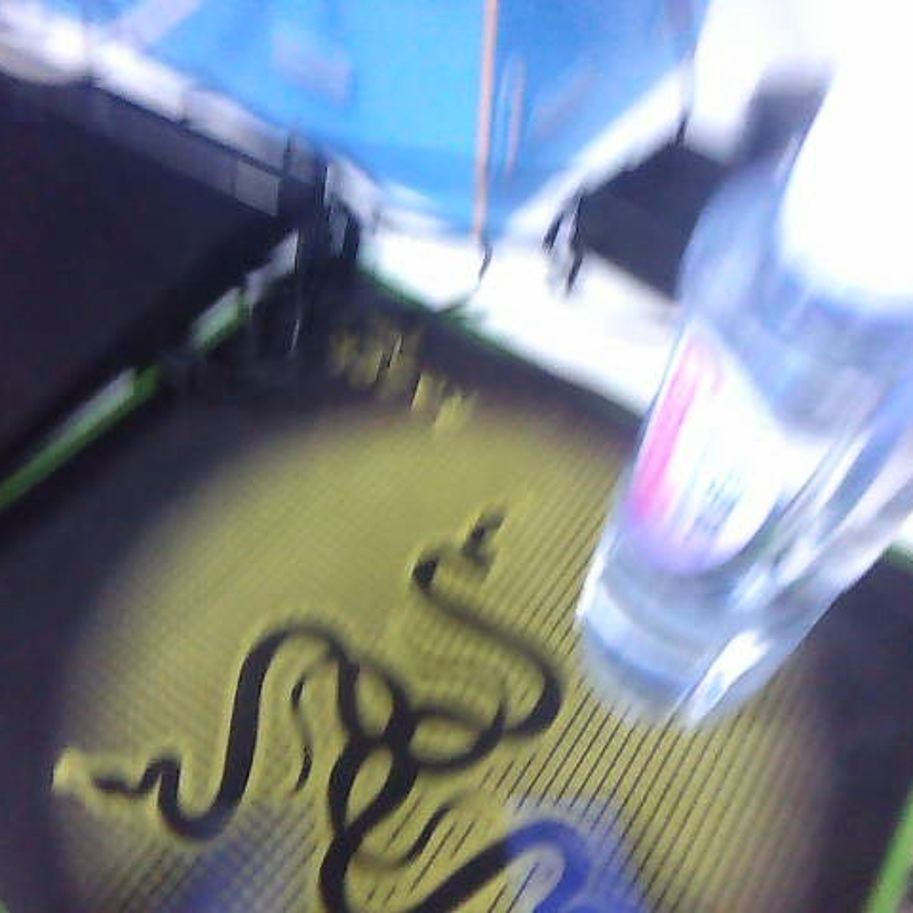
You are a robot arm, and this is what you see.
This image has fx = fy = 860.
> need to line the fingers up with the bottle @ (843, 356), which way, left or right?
right
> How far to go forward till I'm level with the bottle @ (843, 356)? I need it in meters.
0.059 m
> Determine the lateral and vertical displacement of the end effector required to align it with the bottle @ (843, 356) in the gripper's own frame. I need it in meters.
0.061 m to the right / 0.026 m up
